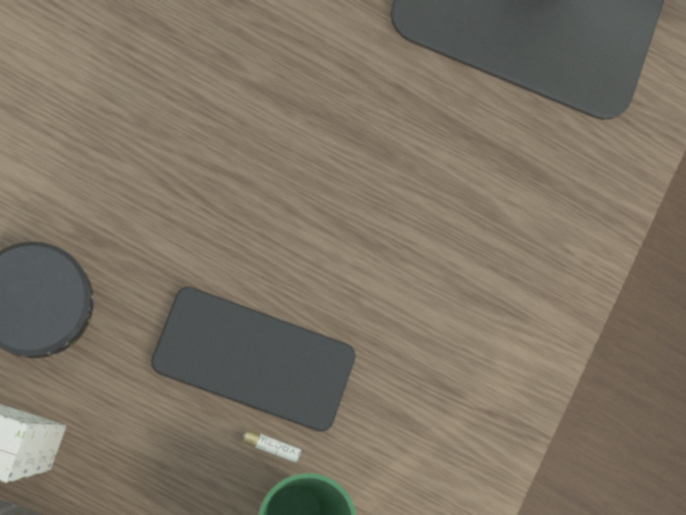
(1) If I'm looking through this camera, how far away is the can at pixel 32,299 (centimeters)?
Solution: 74.0
(2) From this vantage point, how far off is the battery at pixel 271,445 (centimeters)?
Solution: 77.1
(3) How far away does the phone at pixel 253,358 sit from the point where this was shot (centimeters)?
Solution: 78.2
(4) Range to point 388,20 (centimeters)?
Solution: 85.4
